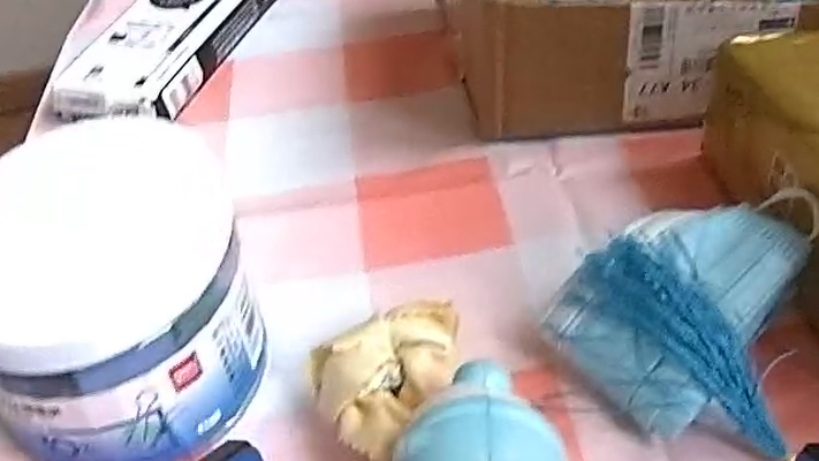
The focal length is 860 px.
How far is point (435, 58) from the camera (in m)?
0.414
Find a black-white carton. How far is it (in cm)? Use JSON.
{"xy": [168, 36], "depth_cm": 39.5}
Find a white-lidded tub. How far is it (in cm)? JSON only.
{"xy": [97, 284], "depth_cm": 20.6}
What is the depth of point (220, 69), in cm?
41.0
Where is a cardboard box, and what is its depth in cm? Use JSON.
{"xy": [540, 53], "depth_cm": 33.0}
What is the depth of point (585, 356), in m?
0.259
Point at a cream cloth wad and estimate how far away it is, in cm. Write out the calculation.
Pixel: (381, 367)
Endpoints: (333, 428), (435, 299)
Size in the image = √((435 − 333)² + (428 − 299)²) = 164 px
Physical size ≈ 5.0 cm
Distance = focal length × physical size ÷ size in the image = 860 × 5.0 ÷ 164 = 26.2 cm
